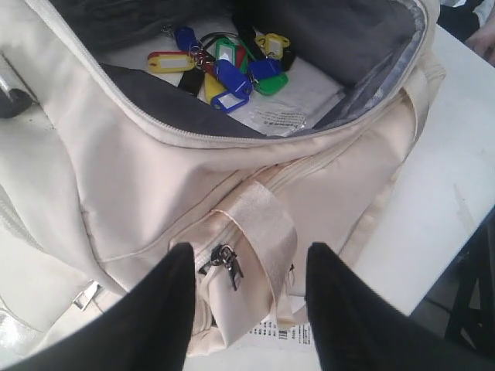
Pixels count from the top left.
Q: Rotating the picture 90 degrees counterclockwise, which would sit farther right, the key tags at (230, 67) or the paper barcode label at (282, 335)?
A: the paper barcode label
Q: To centre the bag at (140, 178) in a zoomed-in view, which direction should the image itself be dragged, left or right?
A: right
